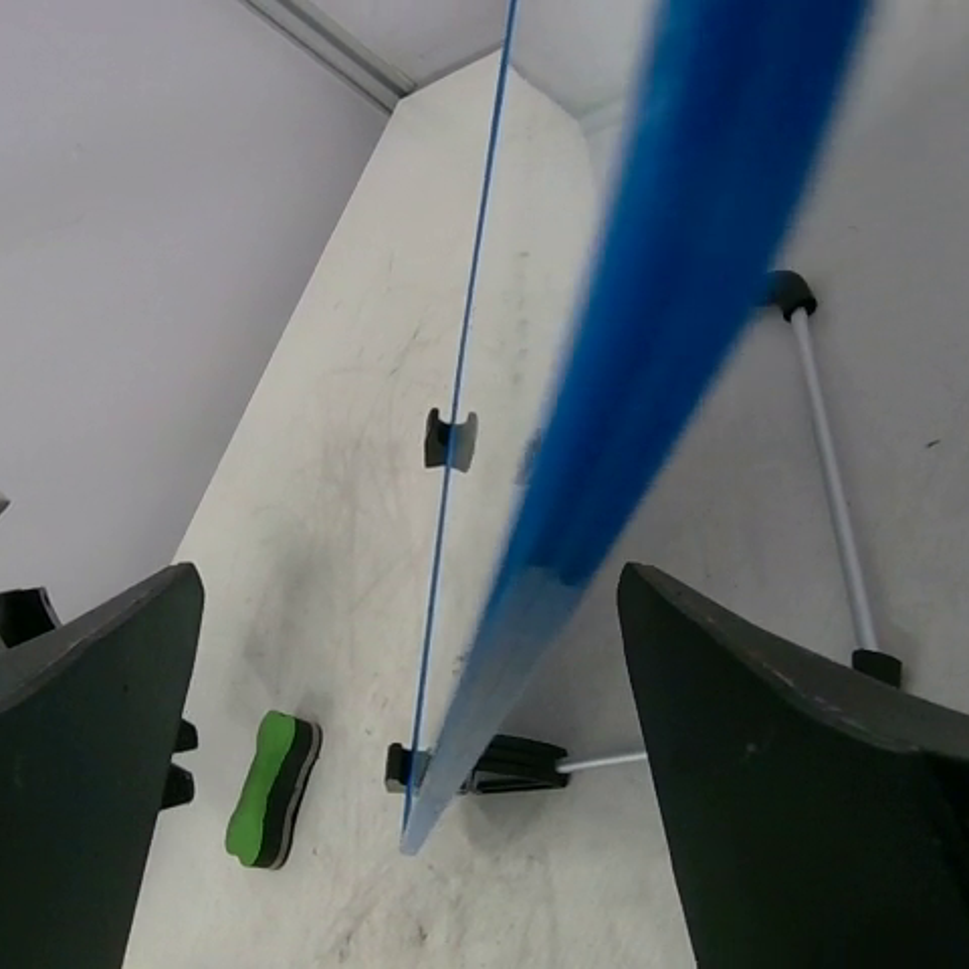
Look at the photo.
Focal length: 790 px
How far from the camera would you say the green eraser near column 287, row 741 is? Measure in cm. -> Approximately 39.1 cm.
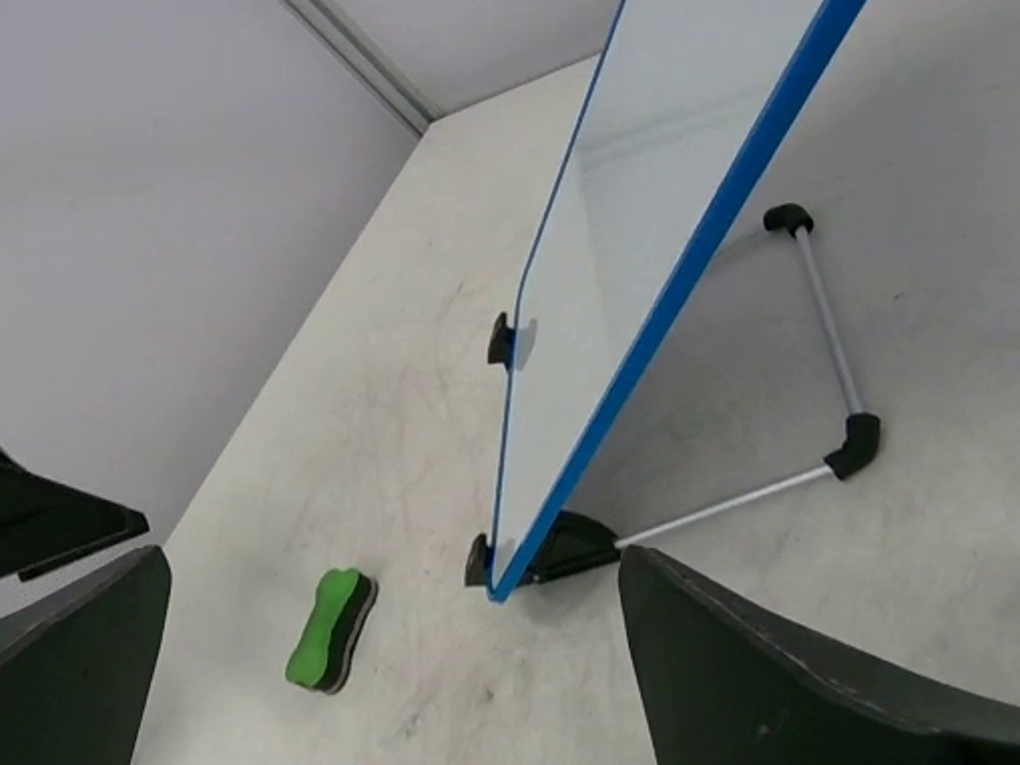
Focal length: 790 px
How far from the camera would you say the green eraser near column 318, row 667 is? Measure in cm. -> Approximately 43.8 cm.
